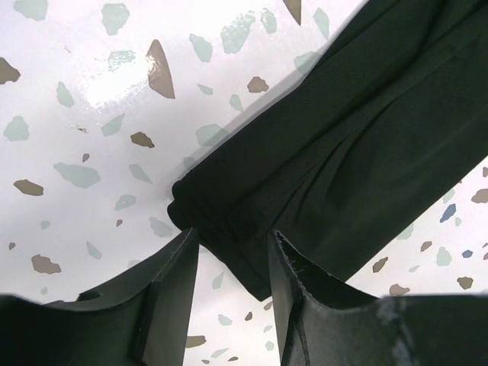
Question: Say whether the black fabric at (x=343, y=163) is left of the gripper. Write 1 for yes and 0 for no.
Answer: 0

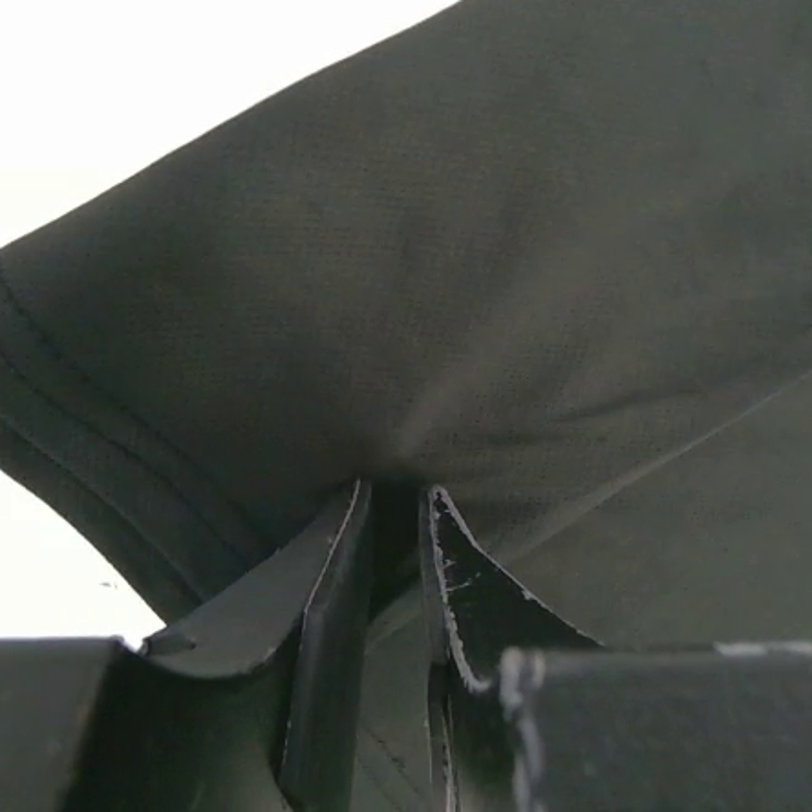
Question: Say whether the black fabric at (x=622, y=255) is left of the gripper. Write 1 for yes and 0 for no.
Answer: 0

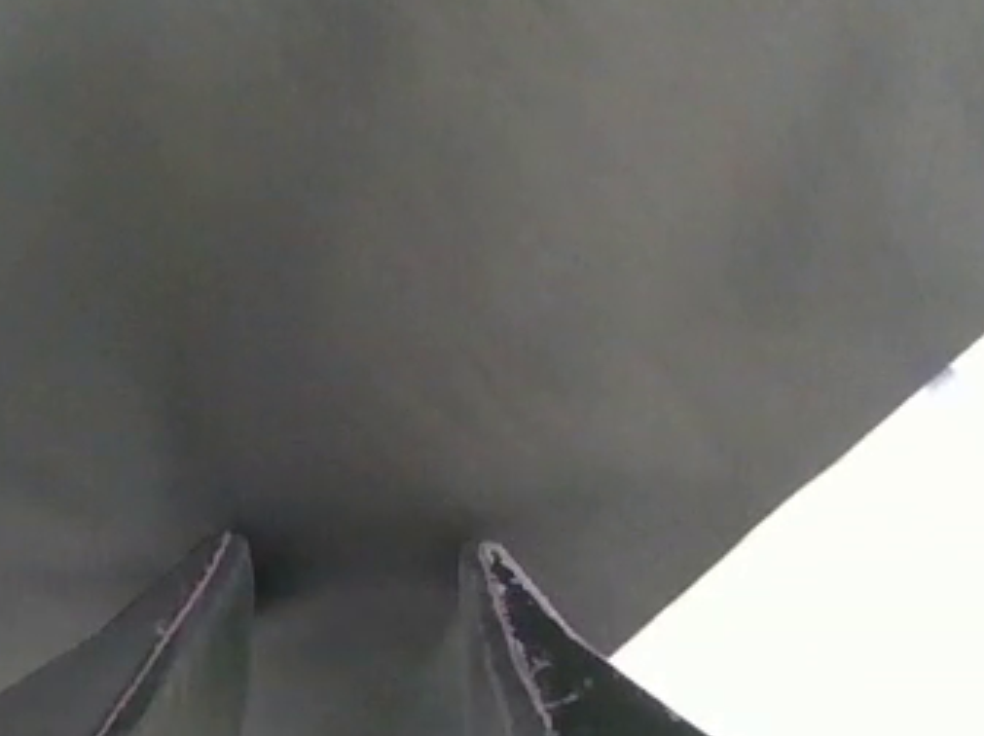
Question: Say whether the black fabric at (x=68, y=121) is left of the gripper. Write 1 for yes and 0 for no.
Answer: 1

